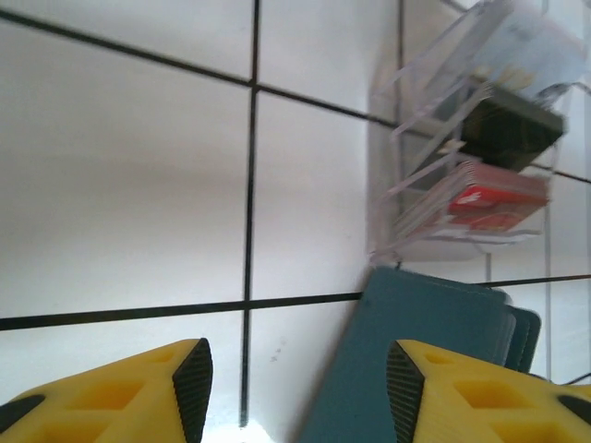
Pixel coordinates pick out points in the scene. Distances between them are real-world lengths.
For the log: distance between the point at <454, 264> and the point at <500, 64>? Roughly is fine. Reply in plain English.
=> I'd say 5 inches.
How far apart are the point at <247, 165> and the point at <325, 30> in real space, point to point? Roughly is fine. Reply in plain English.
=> Roughly 4 inches in a straight line.
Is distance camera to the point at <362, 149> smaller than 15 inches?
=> yes
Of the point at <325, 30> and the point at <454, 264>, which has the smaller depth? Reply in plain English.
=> The point at <325, 30>, I think.
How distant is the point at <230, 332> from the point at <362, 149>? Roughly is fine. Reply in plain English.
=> approx 5 inches
